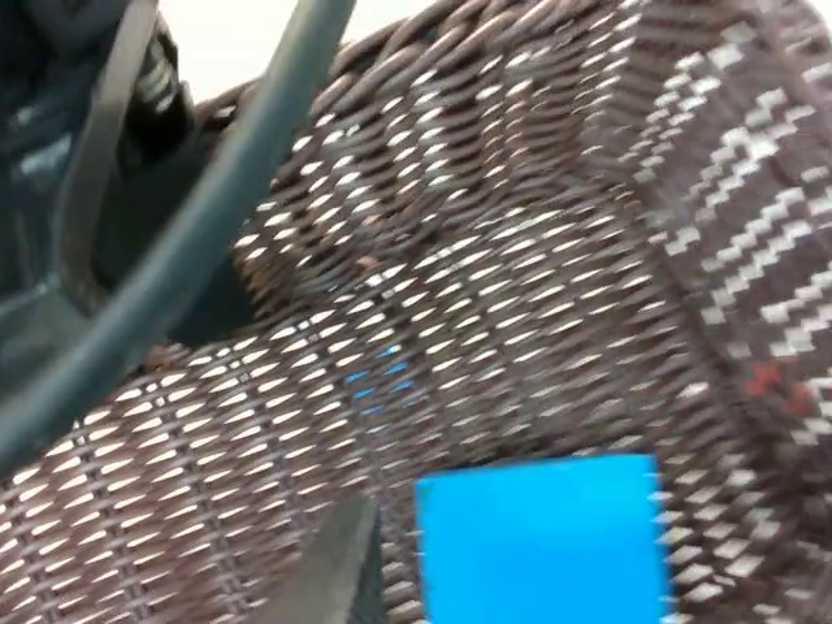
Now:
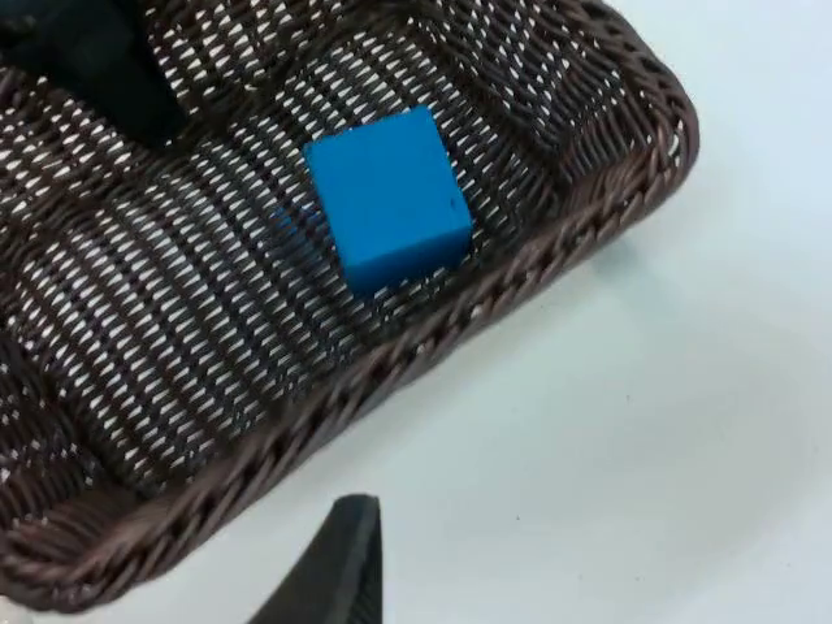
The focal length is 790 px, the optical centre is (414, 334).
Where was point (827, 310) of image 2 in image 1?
out of view
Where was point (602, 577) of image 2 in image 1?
out of view
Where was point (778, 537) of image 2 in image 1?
out of view
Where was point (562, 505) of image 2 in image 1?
out of view
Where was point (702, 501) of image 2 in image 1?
out of view
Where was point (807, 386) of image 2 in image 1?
out of view
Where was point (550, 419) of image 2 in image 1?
out of view
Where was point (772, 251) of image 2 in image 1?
out of view
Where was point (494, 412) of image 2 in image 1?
out of view
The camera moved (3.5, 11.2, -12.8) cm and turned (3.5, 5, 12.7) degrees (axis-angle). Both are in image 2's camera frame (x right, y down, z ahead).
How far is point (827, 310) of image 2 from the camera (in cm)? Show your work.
Match in image 1: out of view, so can't triangulate
Estimated depth ≈ 46.5 cm
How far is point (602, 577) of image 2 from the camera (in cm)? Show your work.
Match in image 1: out of view, so can't triangulate
Estimated depth ≈ 41.2 cm
